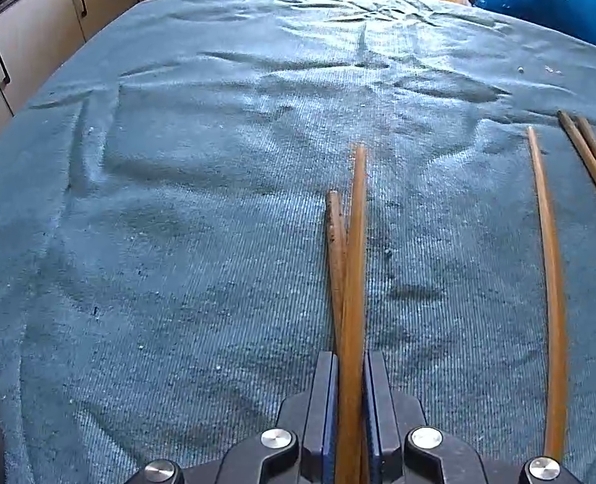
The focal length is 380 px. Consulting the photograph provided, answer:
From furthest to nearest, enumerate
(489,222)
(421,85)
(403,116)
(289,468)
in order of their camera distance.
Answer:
(421,85) > (403,116) > (489,222) > (289,468)

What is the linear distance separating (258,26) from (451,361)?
0.304m

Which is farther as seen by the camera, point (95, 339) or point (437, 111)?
point (437, 111)

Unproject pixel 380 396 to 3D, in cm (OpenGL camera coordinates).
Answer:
(2.1, -4.0, -9.2)

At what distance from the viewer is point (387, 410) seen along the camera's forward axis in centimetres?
8.6

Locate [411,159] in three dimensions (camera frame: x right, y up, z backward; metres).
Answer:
(0.057, 0.043, -0.186)

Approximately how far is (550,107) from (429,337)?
0.210 m

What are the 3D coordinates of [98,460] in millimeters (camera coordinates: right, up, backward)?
(-76, -76, -107)

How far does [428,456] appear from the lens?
67 millimetres

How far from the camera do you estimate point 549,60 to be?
0.271 metres

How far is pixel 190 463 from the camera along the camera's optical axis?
0.356 ft

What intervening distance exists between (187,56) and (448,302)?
0.261 metres

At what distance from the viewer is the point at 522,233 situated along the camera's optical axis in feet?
0.513

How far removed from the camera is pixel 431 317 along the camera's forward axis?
0.136 metres

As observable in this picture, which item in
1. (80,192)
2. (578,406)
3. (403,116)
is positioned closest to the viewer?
(578,406)

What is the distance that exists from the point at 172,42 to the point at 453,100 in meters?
0.237

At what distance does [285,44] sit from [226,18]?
0.094 m

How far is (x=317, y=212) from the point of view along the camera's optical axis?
0.167 metres

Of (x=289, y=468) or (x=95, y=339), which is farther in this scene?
(x=95, y=339)

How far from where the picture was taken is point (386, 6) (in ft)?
1.052

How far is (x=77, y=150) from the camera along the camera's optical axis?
0.208 meters
